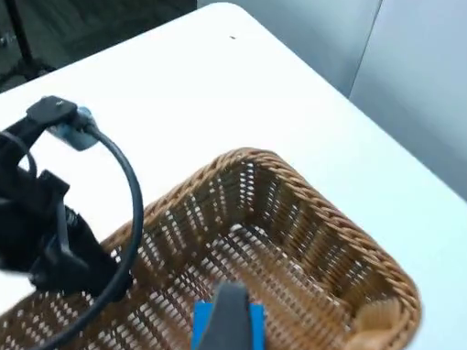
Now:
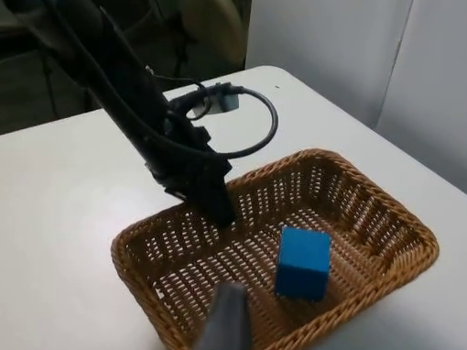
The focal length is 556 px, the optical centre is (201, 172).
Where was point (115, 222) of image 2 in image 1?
hidden
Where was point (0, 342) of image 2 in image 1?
out of view
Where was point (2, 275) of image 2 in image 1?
out of view
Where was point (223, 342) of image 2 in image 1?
on the gripper
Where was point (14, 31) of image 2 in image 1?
out of view
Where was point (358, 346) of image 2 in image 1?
out of view
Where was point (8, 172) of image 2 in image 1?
out of view
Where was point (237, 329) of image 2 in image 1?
on the gripper
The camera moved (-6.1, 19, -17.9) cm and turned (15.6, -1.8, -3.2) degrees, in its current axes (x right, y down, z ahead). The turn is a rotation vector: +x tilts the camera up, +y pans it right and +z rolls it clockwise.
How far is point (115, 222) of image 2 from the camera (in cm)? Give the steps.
Match in image 1: hidden, so can't triangulate
Estimated depth ~ 73.5 cm
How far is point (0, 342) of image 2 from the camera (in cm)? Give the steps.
Match in image 1: out of view, so can't triangulate
Estimated depth ~ 58.5 cm
